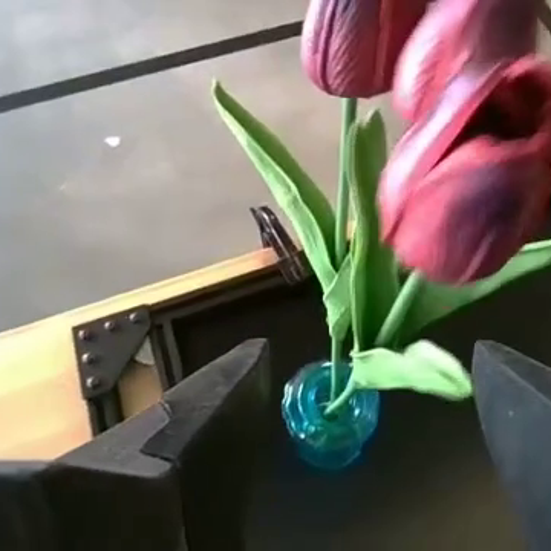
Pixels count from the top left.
### Which way in the image would the dark pink tulip near (467, 182) need to slide to cover the red tulip near (354, 29), right or left?
left

### To approach the red tulip near (354, 29) from the side away from the dark pink tulip near (467, 182), do I come in from the left or right, in the camera view?
left

### If you crop this photo a little at a time from the bottom edge, which of the red tulip near (354, 29) or the dark pink tulip near (467, 182) gets cut off first?
the dark pink tulip

